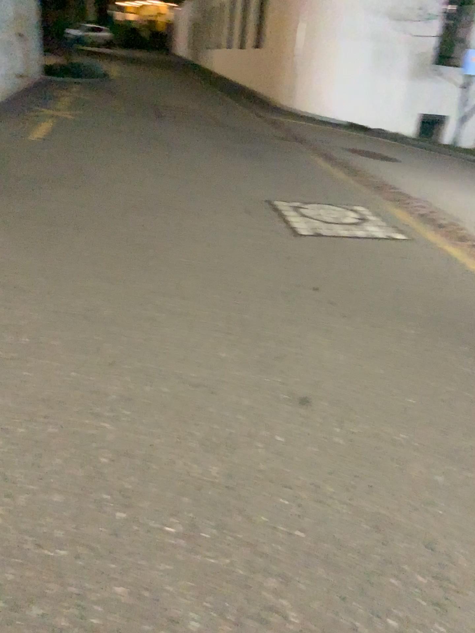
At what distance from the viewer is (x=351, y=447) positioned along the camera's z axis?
2.13 m

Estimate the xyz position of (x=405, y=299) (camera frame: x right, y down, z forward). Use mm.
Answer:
(1158, -71, 3600)

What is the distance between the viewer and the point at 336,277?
12.4 feet

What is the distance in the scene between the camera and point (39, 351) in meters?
2.44

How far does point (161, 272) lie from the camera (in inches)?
136

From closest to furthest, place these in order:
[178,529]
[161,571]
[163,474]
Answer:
[161,571], [178,529], [163,474]

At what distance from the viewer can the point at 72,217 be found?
4125 mm

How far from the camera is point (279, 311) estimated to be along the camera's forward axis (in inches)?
125

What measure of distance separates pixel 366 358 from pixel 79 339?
148cm

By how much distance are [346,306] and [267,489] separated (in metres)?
1.74

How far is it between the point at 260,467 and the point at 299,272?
205 centimetres

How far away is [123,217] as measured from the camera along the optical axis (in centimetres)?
430

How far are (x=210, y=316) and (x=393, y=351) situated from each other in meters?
1.04

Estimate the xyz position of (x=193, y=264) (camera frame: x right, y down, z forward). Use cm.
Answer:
(-30, -31, 365)

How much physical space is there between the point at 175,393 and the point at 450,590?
49.4 inches

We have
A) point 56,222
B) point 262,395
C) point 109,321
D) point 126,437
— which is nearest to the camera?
point 126,437

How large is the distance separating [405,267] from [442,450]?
2239mm

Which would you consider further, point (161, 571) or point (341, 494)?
point (341, 494)

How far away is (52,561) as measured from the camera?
4.91 feet

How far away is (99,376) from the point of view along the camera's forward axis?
7.64 feet

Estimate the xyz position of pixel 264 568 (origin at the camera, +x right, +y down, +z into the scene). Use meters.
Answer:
(0.08, 0.78, 1.58)

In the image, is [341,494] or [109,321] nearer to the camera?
[341,494]

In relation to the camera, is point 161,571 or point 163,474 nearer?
point 161,571
